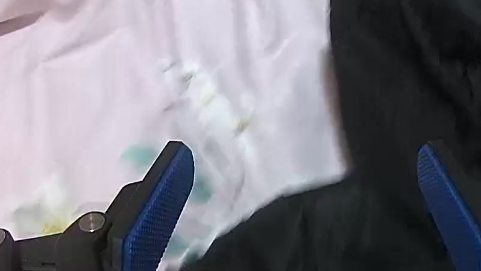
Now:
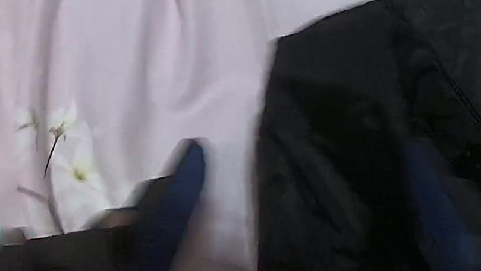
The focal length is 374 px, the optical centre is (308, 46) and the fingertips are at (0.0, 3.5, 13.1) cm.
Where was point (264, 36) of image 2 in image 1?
[315, 1]
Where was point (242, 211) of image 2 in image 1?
[322, 99]
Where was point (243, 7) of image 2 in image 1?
out of view
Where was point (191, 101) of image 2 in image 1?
[276, 45]
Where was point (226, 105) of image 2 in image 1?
[300, 45]
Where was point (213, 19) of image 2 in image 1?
out of view
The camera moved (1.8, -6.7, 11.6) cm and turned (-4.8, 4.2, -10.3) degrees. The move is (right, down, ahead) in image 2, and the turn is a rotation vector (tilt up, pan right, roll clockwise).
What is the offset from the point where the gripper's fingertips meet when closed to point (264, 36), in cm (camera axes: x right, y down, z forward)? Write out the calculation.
Same point in image 1: (315, 1)
Lens distortion: small
With the camera's turn undone = (315, 1) rotated by (4.8, -4.2, 10.3) degrees = (298, -32)
Parallax in y = -32 - 36 = -68 px
Pixels from centre = -32 - 46 = -78 px
Depth = (focal length × move down - pixels from centre × move ahead) / parallax = (374 × (-6.7) - (-78) × 11.6) / (-68) = (-2505.8 - (-904.8)) / (-68) = -1601 / (-68) = 23.5 cm
Right of the camera = (x - centre x) × depth / focal length = (264 - 308) × 23.5 / 374 = -2.8 cm
Down from the camera = (y - centre y) × depth / focal length = (36 - 46) × 23.5 / 374 = -0.6 cm
Offset = (right, down, depth) - fingertips = (-2.8, -0.6, 23.5) - (0.0, 3.5, 13.1) = (-2.8, -4.1, 10.4) cm
Between the fingers? no
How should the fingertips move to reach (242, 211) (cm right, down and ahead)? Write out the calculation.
Same point in image 1: (322, 99)
Lens distortion: too large to triangulate
Estimated depth ≈ 18.0 cm
Right of the camera ≈ -3.5 cm
Down from the camera ≈ 8.6 cm
Offset = (right, down, depth) - fingertips = (-3.5, 8.6, 18.0) - (0.0, 3.5, 13.1) = (-3.5, 5.1, 4.9) cm
Between the fingers? no
